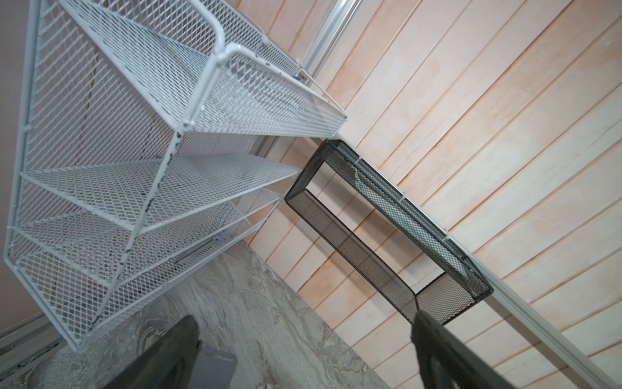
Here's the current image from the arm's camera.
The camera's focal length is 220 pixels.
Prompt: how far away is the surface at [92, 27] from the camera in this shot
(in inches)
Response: approx. 4.7 inches

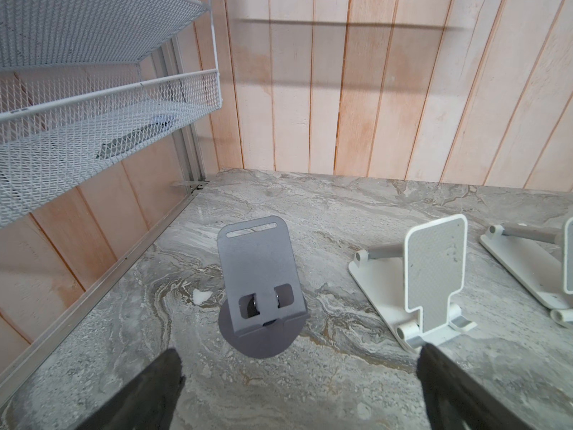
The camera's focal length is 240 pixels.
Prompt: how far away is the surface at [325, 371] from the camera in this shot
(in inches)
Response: approx. 7.7 inches

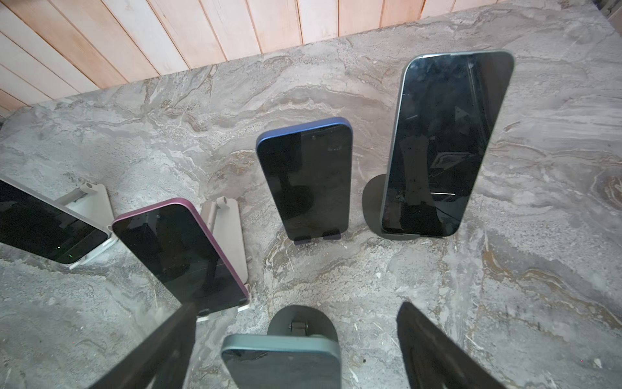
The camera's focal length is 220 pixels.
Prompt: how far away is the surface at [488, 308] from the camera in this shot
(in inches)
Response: approx. 8.9 inches

